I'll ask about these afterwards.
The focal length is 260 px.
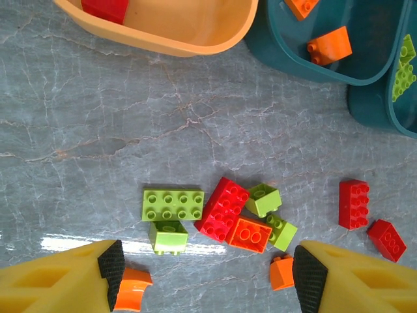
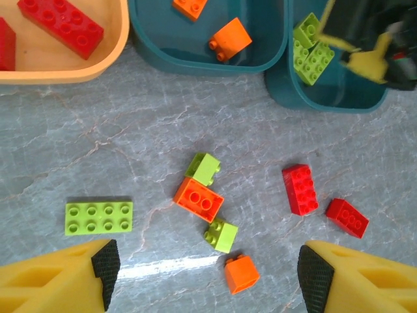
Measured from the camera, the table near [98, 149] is 26.5 centimetres away.
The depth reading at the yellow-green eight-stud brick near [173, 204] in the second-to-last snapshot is 26.1 centimetres.
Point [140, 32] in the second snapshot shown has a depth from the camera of 21.4 centimetres.
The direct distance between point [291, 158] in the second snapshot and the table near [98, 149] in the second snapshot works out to 25.0 centimetres.
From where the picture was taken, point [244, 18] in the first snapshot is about 21.2 centimetres away.
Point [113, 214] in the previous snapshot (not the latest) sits 25.2 centimetres from the camera.
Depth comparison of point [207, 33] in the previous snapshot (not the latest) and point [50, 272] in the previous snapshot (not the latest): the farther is point [207, 33] in the previous snapshot (not the latest).
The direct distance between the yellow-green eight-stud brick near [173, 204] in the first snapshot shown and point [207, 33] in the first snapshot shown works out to 17.7 centimetres.
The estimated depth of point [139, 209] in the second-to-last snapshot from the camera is 26.0 centimetres.
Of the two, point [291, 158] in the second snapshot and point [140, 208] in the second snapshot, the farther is point [291, 158] in the second snapshot.
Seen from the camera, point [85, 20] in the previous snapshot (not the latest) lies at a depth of 16.6 centimetres.
